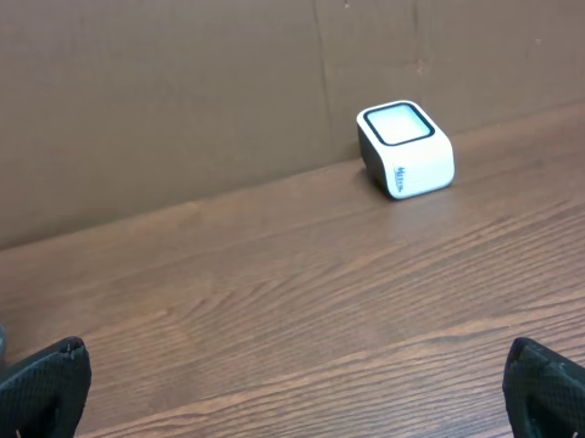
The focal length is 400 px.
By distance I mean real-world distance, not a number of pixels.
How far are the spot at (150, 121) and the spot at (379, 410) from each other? Around 19.6 in
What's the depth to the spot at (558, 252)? Around 14.1 in
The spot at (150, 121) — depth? Around 22.9 in
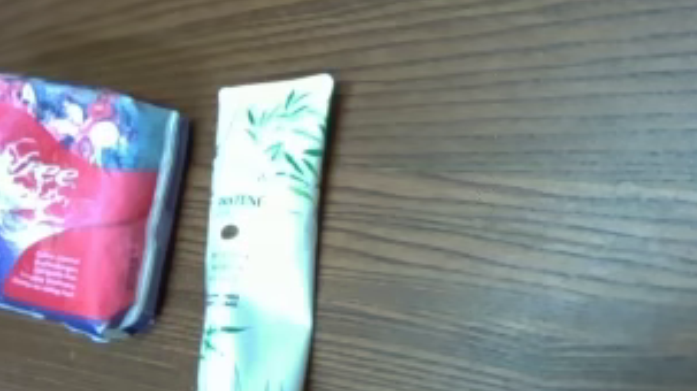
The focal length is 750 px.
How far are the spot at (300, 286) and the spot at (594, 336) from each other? Around 5.7 in
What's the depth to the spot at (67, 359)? Around 17.5 in
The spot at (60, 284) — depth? Around 15.0 in
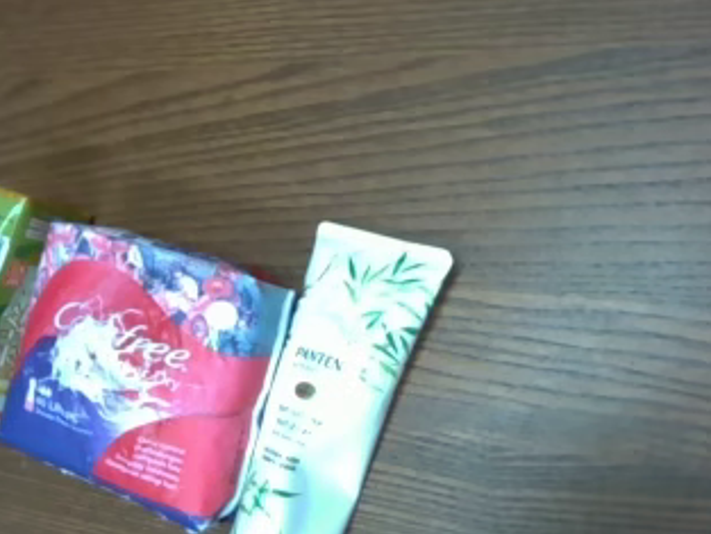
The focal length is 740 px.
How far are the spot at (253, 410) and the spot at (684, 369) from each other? Around 7.7 in
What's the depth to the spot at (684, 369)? Around 12.8 in
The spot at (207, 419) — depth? Around 13.1 in
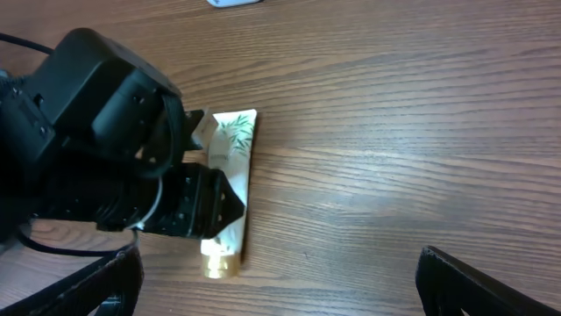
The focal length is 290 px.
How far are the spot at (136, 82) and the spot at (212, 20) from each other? Around 12.6 in
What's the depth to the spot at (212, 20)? Around 17.3 in
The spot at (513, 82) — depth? Around 11.8 in
